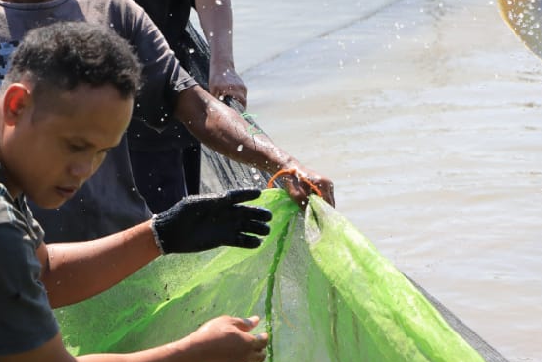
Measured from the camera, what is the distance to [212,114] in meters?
3.38

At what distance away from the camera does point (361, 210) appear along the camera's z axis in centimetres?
621

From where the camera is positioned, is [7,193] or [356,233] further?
[356,233]

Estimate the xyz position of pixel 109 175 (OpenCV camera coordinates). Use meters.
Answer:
(-0.45, -0.01, 3.32)

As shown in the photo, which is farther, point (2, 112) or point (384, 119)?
point (384, 119)

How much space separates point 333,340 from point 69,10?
115 cm

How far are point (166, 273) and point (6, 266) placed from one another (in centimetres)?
135

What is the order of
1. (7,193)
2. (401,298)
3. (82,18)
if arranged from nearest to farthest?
(7,193), (401,298), (82,18)

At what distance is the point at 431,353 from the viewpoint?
7.93 ft

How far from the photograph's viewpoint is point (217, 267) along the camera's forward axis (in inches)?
129

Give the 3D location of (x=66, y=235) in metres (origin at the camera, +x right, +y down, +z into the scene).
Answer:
(-0.57, 0.15, 3.32)

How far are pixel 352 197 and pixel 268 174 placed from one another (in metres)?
2.94

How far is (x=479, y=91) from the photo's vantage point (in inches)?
331

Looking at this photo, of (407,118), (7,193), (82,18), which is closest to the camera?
(7,193)

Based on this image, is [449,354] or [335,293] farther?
[335,293]

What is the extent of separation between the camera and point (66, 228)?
3321mm

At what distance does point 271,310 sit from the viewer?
3.28 meters

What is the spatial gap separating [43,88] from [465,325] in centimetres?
278

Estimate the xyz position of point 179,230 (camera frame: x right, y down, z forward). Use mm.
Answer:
(-225, 122, 2912)

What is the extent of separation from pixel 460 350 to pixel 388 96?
6168 millimetres

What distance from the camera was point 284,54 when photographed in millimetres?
9640

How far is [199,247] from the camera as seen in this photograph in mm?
2911

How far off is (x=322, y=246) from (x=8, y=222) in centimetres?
107
